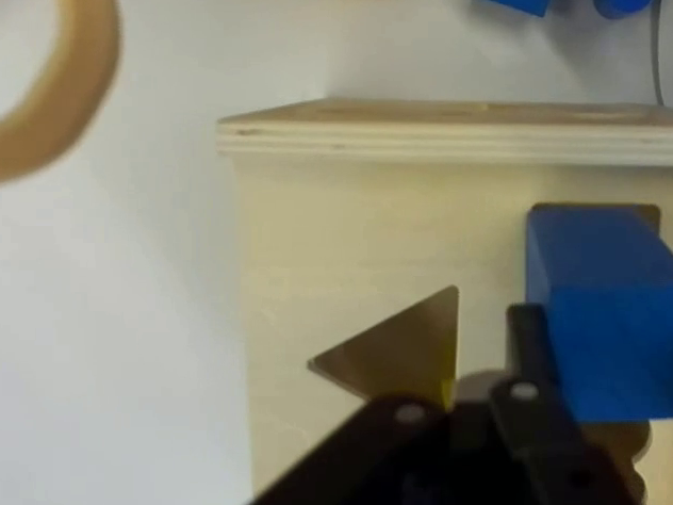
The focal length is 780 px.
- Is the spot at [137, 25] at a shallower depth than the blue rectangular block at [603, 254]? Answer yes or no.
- no
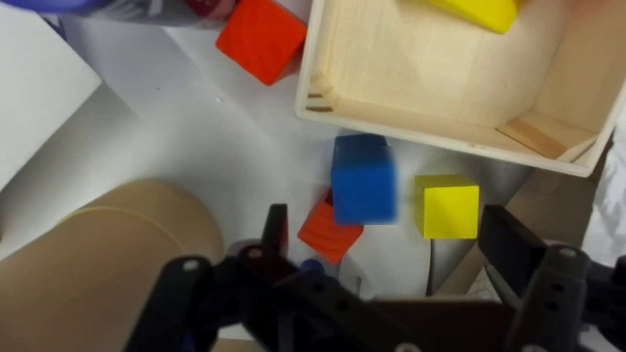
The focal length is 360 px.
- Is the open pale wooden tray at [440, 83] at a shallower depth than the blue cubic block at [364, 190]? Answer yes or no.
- no
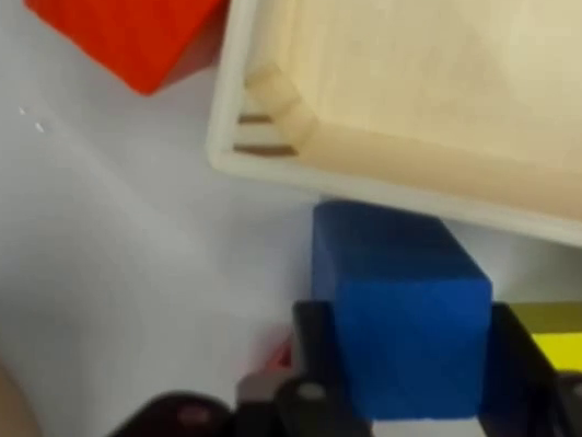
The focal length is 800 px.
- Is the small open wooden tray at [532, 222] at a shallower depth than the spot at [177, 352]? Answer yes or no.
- yes
